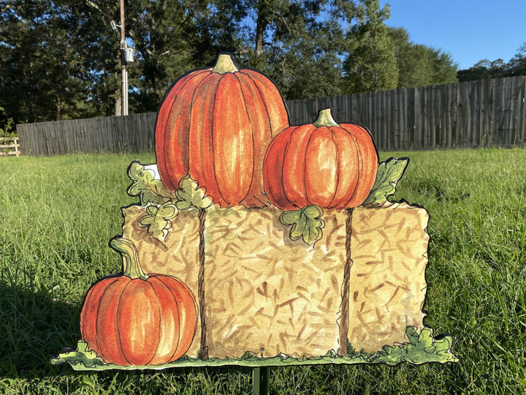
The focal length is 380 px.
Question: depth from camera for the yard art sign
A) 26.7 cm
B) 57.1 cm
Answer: B) 57.1 cm

